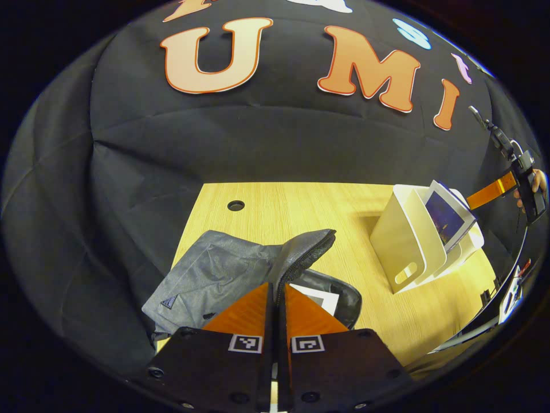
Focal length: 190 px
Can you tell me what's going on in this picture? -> A gripper with orange fingers is holding open a dark grey bag on a light wood table, with a cream holder to the right and big cut-out letters on a black curtain behind.
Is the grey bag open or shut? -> The grey bag is open, with its flap lifted by the gripper.
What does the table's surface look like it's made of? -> It looks like light-coloured wood or a wood-effect laminate.
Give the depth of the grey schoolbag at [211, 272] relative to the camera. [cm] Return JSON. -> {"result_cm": 35.7}
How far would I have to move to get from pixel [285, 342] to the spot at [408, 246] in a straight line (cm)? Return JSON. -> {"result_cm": 39.2}
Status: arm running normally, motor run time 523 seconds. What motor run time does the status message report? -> The reported motor run time is 523 seconds.
